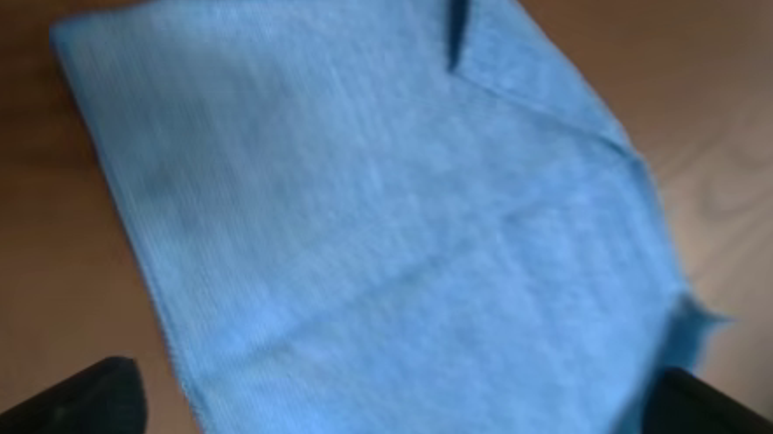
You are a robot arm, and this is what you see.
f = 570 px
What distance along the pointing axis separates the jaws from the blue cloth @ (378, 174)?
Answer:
17.7 cm along the approach axis.
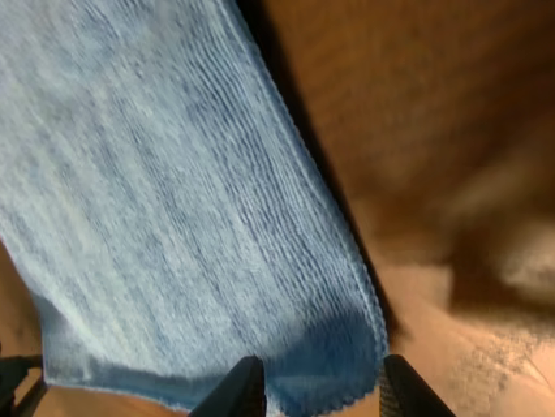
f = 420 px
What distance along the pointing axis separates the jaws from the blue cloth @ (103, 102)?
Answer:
8.4 cm along the approach axis.
